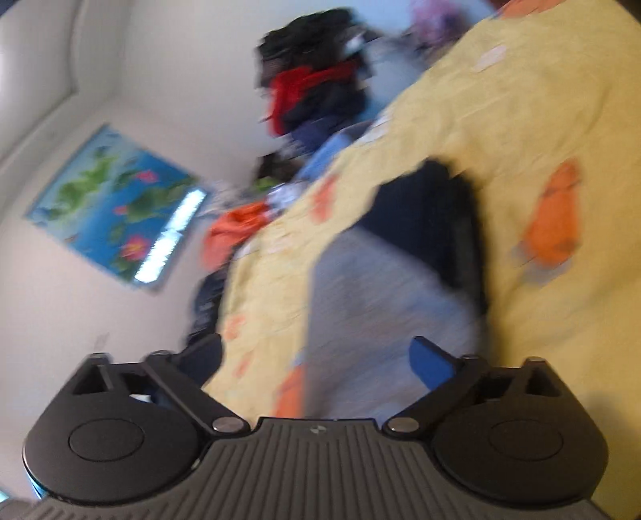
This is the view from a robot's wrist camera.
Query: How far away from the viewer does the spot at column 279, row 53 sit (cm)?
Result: The spot at column 279, row 53 sits about 143.5cm away.
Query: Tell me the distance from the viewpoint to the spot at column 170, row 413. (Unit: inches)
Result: It's 2.1in away.
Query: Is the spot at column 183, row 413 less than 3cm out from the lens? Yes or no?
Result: No
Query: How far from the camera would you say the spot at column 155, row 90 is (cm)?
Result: It's about 226.0cm away.
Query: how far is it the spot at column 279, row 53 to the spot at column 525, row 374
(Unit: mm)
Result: roughly 1924mm
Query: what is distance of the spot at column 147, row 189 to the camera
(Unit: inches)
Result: Close to 89.7in.
